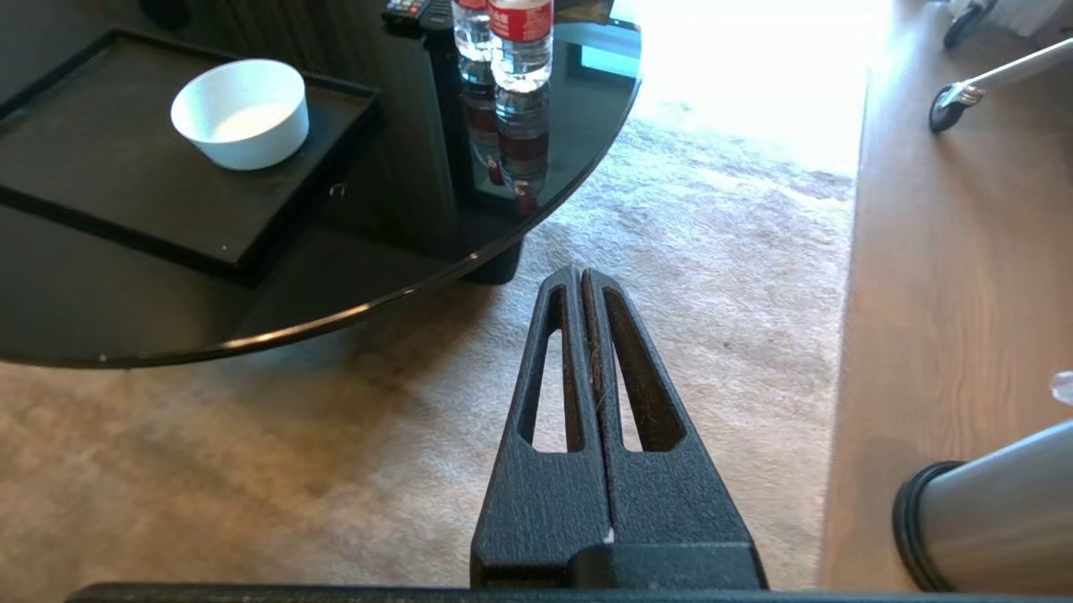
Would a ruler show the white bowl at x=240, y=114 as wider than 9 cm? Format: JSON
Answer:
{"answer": true}
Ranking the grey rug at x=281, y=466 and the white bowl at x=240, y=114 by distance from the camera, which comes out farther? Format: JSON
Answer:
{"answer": "grey rug"}
